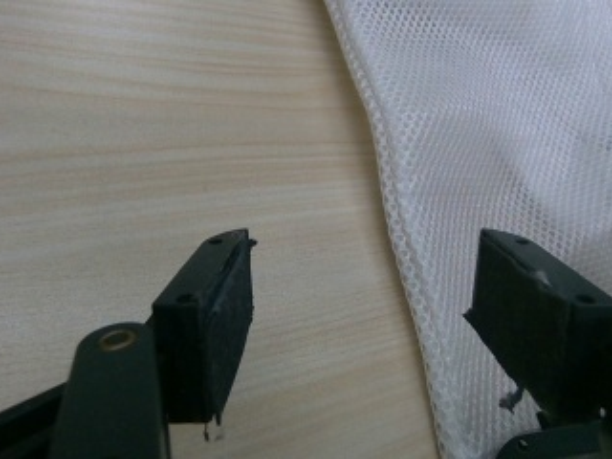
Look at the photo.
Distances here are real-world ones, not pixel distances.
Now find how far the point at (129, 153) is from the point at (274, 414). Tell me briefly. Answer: About 9.9 cm apart.
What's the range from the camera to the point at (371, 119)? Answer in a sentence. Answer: The point at (371, 119) sits about 18.6 cm away.
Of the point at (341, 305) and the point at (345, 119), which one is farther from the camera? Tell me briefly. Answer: The point at (345, 119), by depth.
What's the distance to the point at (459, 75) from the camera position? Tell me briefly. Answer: Estimated at 21.5 cm.
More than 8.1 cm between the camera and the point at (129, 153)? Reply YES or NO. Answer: YES
